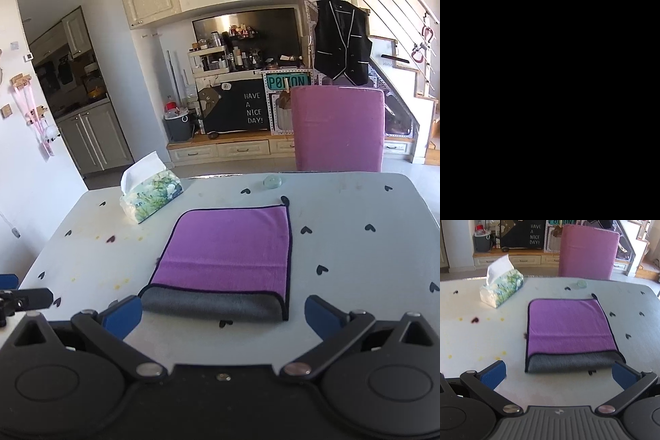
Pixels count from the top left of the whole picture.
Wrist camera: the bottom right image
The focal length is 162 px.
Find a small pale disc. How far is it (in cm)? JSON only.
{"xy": [582, 284], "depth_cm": 71.3}
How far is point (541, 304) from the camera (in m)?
0.60
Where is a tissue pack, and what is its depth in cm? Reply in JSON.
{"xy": [502, 288], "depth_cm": 54.2}
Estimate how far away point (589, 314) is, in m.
0.59
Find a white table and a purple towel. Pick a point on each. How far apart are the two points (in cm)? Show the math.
White table: pixel (451, 335), depth ≈ 45.0 cm
Purple towel: pixel (570, 326), depth ≈ 53.6 cm
Gap in the image plane ≈ 39.5 cm
Depth gap = 53.6 - 45.0 = 8.6 cm
Distance = sqrt(gap in the image plane^2 + depth gap^2) = sqrt(39.5^2 + 8.6^2) = 40.4 cm
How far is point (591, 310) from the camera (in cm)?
60.6
